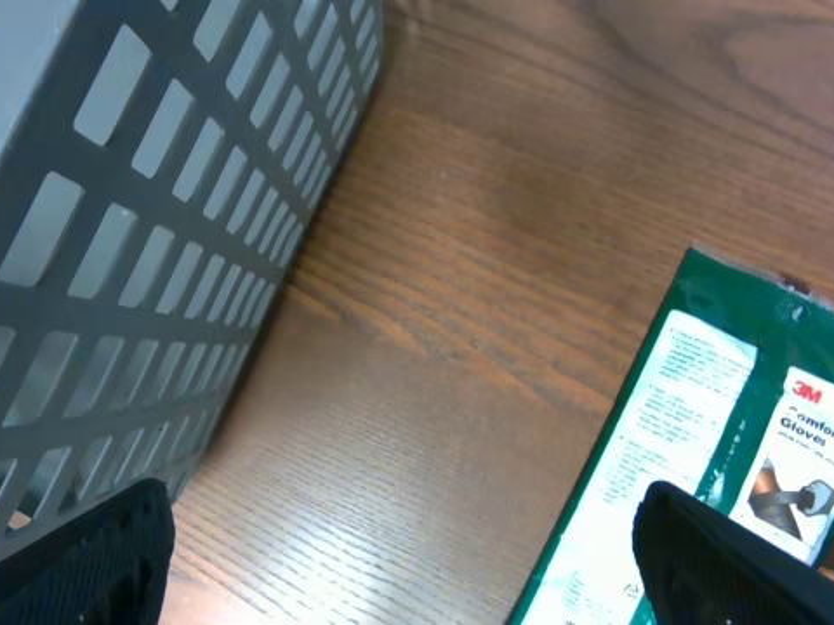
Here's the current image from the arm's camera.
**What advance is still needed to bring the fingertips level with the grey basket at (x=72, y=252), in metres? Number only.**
0.054

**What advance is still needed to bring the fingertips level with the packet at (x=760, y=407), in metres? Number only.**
0.184

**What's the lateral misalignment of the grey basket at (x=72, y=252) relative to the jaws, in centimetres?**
7.6 to the left

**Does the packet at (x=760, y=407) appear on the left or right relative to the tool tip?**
right

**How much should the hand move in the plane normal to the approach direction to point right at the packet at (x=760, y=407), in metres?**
0.200 to the right; 0.110 down

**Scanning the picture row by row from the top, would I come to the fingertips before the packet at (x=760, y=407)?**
no

